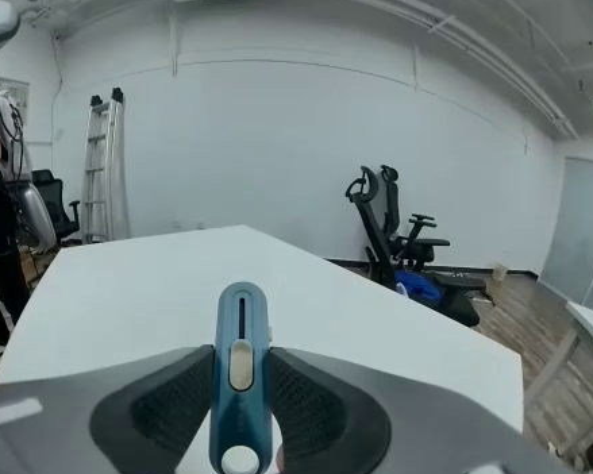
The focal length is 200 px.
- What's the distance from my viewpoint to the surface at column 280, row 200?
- 82.9 in
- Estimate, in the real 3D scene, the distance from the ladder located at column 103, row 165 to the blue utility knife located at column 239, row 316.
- 104.0 in
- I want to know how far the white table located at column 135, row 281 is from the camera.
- 11.2 in
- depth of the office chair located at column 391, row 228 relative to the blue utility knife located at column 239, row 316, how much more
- 84.7 in
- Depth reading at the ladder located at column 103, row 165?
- 61.7 in
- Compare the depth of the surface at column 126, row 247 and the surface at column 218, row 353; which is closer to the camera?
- the surface at column 218, row 353
